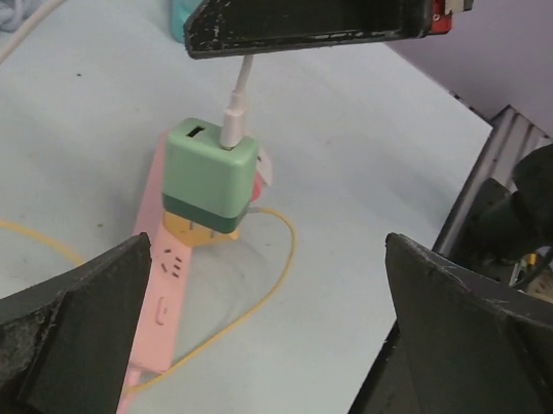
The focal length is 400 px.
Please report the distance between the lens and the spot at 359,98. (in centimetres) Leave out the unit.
53.4
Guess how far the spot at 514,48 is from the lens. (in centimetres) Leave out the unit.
61.5
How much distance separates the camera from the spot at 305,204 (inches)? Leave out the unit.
16.2
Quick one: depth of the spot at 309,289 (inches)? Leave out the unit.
14.3
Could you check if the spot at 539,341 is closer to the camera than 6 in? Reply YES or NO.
YES
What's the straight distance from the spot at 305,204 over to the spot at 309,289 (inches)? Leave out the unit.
3.5
